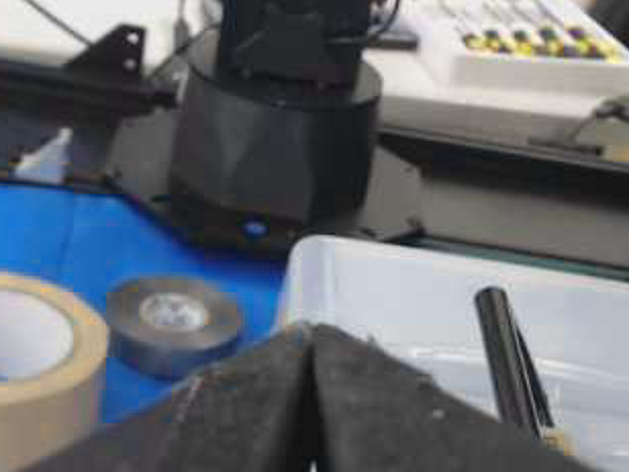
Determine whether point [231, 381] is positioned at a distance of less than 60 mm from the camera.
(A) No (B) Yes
(A) No

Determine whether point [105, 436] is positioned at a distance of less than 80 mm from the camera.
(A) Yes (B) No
(B) No

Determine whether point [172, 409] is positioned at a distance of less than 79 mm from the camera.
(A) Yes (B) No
(B) No

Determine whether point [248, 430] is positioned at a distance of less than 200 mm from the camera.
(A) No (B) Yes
(B) Yes

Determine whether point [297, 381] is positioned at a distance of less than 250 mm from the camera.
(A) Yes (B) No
(A) Yes

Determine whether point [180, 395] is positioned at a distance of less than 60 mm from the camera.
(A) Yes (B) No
(B) No

